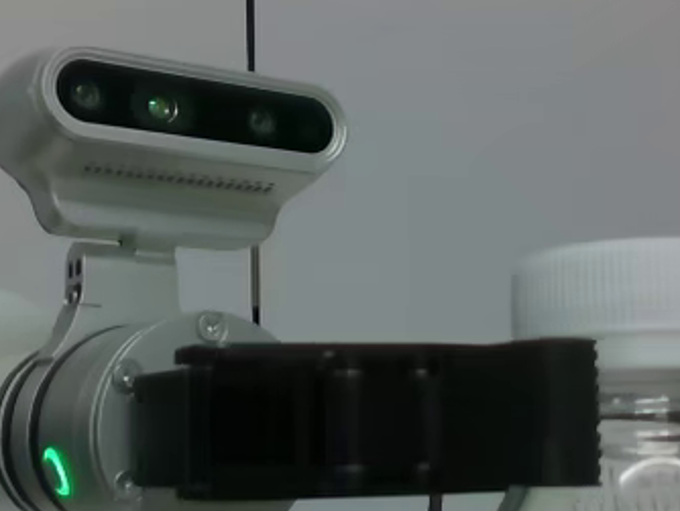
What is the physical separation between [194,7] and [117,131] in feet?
1.421

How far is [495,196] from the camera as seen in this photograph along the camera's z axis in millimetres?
703

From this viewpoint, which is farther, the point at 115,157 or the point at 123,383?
the point at 115,157

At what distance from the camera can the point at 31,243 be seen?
0.686 metres

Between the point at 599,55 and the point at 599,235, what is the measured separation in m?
0.100

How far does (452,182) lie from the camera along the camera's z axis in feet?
2.295

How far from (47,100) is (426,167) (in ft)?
1.522

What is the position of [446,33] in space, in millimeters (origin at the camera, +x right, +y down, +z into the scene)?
(58, -120, 683)

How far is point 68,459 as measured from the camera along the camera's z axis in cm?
22.5

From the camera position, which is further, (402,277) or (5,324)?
(402,277)

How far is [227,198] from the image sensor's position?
0.283 m

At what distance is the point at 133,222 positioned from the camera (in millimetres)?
273

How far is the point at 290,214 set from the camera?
697 millimetres

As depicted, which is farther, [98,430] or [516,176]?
[516,176]

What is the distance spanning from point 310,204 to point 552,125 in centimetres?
14.2

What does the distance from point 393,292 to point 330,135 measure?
1.410 ft

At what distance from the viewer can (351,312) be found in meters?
0.710

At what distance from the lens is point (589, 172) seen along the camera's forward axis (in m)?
0.703

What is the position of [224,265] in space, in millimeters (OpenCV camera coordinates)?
(-65, 6, 699)

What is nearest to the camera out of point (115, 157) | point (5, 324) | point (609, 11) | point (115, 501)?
point (115, 501)

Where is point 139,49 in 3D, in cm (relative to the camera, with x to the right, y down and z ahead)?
(-10.8, -11.0, 67.2)

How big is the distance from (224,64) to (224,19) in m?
0.023

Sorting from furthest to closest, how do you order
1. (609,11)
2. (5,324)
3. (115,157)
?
(609,11), (5,324), (115,157)
